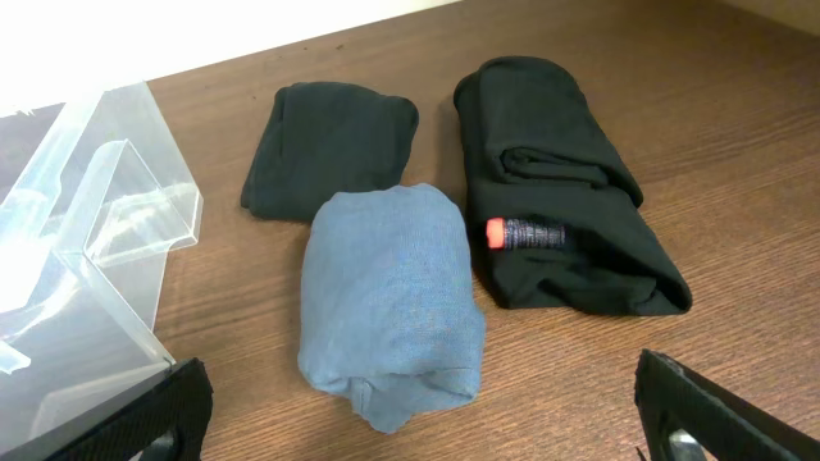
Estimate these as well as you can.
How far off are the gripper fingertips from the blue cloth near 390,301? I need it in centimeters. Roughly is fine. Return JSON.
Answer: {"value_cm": 10}
